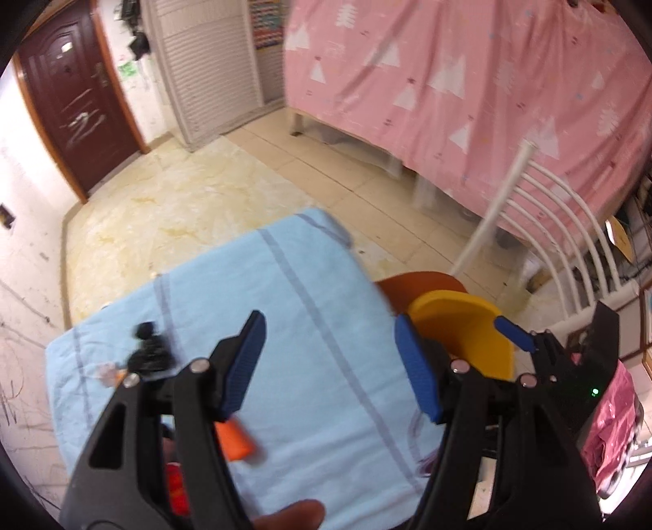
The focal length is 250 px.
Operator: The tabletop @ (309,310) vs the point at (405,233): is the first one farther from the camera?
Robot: No
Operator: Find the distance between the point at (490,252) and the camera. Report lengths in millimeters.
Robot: Close to 1193 mm.
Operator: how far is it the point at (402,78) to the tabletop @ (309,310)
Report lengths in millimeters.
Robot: They're about 1231 mm apart.
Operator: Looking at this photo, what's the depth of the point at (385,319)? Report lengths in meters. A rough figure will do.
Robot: I'd say 0.26 m.
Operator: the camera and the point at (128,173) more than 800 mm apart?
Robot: Yes
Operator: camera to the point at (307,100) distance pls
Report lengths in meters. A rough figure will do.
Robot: 1.43 m, roughly.
